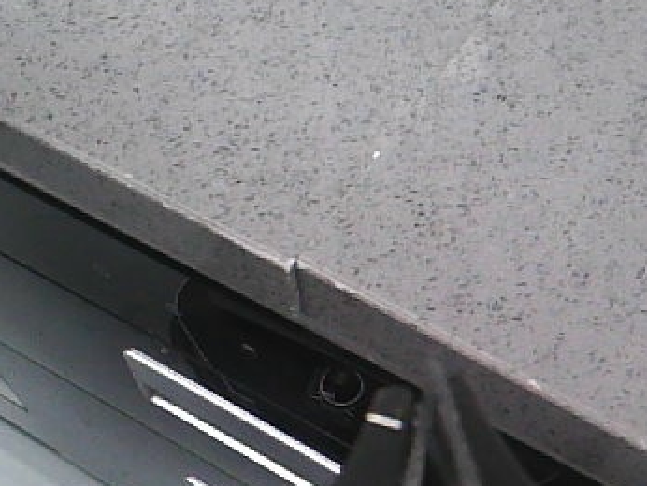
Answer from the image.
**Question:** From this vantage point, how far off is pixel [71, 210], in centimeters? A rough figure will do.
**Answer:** ~47cm

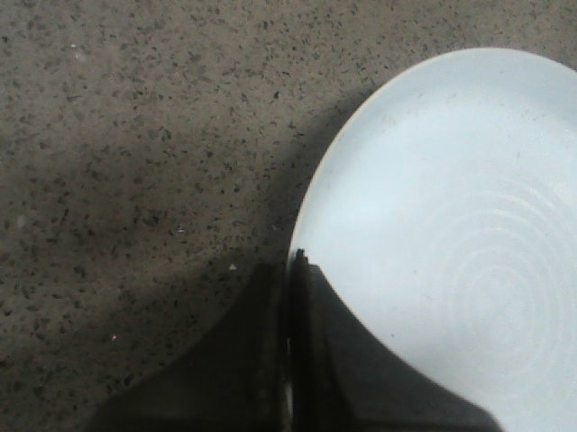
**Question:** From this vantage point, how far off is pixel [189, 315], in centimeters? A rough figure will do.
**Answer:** ~14cm

